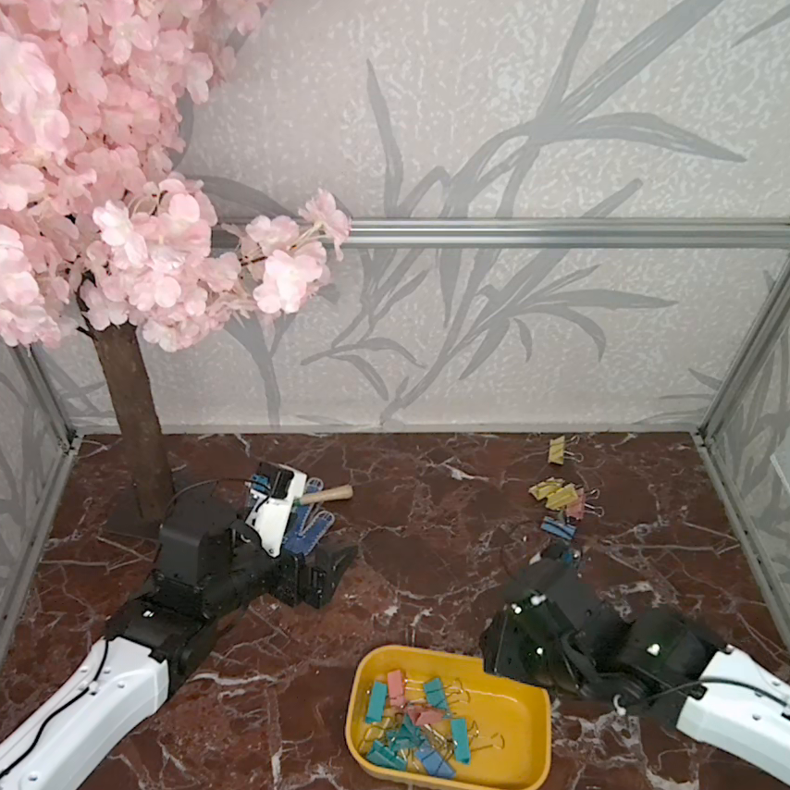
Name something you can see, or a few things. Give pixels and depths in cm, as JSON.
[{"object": "teal binder clip", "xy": [379, 697], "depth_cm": 89.1}]
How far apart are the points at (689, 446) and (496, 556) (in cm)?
44.6
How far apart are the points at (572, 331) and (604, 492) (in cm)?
27.4
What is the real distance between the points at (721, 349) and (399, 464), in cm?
57.7
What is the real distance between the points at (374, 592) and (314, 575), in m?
0.33
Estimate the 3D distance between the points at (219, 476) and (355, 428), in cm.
26.5
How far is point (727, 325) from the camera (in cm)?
111.1
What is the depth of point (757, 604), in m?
1.01
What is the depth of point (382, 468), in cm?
118.3
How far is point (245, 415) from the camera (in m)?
1.25
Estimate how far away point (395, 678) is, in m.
0.90
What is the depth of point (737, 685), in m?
0.49
